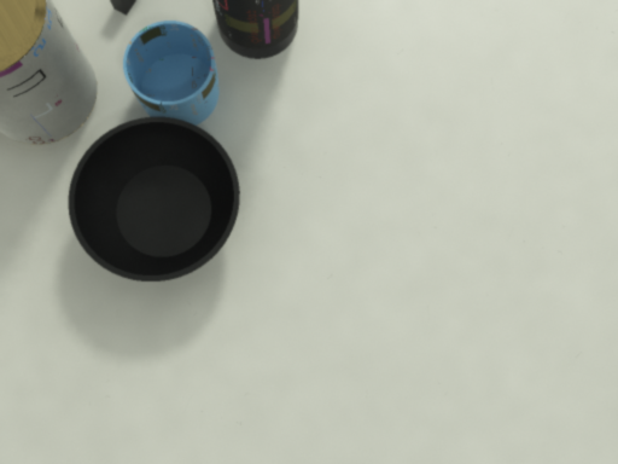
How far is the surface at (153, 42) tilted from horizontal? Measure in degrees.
89 degrees
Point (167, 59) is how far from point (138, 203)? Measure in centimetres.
10.0 centimetres
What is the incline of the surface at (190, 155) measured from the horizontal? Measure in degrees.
56 degrees
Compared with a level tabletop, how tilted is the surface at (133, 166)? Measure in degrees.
52 degrees
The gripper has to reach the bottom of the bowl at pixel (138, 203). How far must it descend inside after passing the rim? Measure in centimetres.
3.2 centimetres
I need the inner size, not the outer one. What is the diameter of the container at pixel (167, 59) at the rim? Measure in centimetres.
5.2 centimetres
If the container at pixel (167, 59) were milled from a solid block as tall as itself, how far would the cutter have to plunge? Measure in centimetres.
3.9 centimetres
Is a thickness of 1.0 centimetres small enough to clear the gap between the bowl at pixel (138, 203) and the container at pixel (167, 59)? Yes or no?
No
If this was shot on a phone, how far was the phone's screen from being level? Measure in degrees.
13 degrees
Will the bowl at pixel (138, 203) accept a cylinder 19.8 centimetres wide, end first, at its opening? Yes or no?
No
